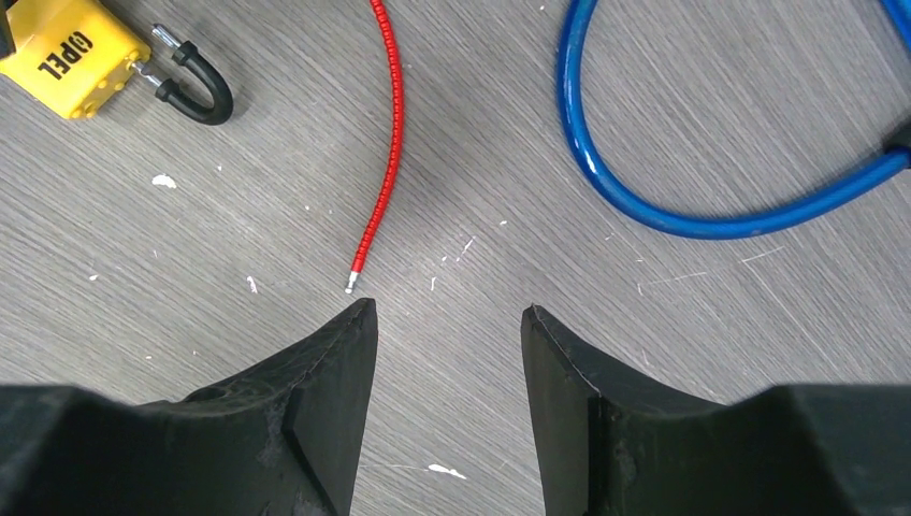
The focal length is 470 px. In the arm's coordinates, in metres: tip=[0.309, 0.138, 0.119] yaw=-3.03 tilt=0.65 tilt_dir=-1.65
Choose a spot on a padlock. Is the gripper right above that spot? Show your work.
Padlock: pixel (69, 56)
Spot straight below the gripper: (424, 242)
Offset right in the image: about -0.142 m
Offset up in the image: about 0.085 m
Image right, in the arm's axes = (cos(yaw), sin(yaw)) = (cos(-3.03), sin(-3.03)) = (-0.994, -0.111)
Image up, in the arm's axes = (-sin(yaw), cos(yaw)) = (0.111, -0.994)
Move = offset right * image right + offset up * image up = -0.142 * (-0.994, -0.111) + 0.085 * (0.111, -0.994) = (0.151, -0.069) m
Goal = tip + move = (0.309, 0.138) + (0.151, -0.069) = (0.460, 0.069) m
Distance to move = sqrt(0.151^2 + (-0.069)^2) = 0.166 m
Lined up (within 0.02 m)? 0.166 >= 0.02, so no
